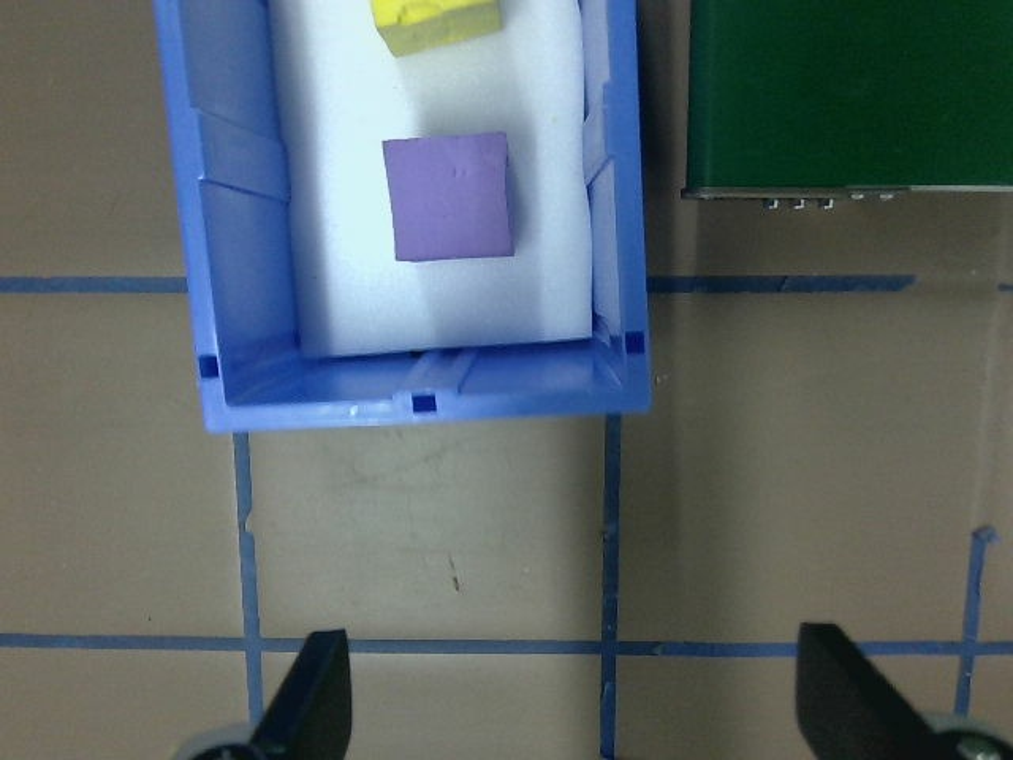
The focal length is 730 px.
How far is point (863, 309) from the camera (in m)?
0.380
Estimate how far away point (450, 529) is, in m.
0.410
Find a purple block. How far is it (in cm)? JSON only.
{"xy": [453, 195], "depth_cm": 31.9}
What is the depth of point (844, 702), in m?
0.120
